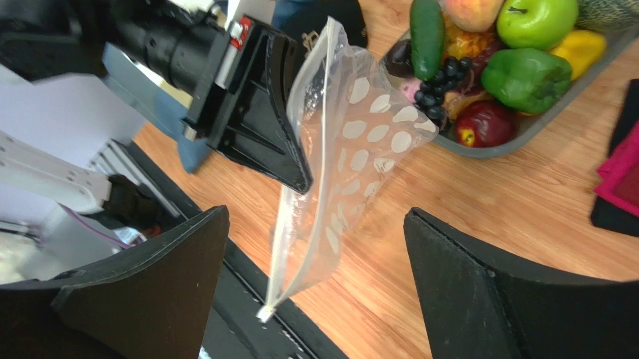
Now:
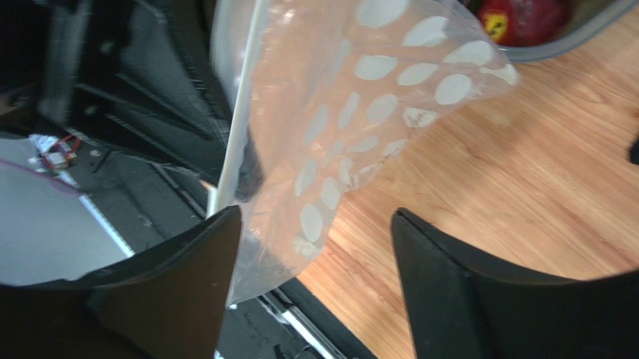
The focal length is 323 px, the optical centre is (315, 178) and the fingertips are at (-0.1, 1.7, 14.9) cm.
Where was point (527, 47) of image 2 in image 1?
[491, 147]
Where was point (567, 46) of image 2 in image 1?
[517, 145]
